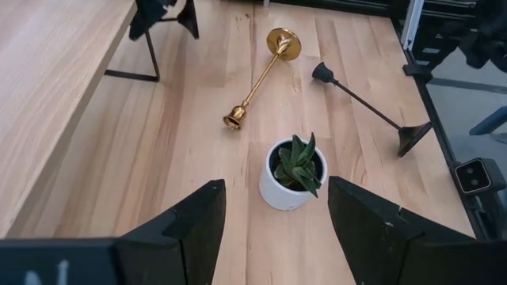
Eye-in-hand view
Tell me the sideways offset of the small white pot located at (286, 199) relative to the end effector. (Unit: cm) right 2.6
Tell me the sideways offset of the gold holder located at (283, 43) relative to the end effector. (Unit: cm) right 3.9
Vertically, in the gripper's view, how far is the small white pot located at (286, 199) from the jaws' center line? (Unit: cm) down 11.3
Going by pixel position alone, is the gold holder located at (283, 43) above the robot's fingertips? yes
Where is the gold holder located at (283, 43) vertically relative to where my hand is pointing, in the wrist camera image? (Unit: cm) up 6.9
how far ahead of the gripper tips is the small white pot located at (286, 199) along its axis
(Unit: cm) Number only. 17.4
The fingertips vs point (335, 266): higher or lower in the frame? higher
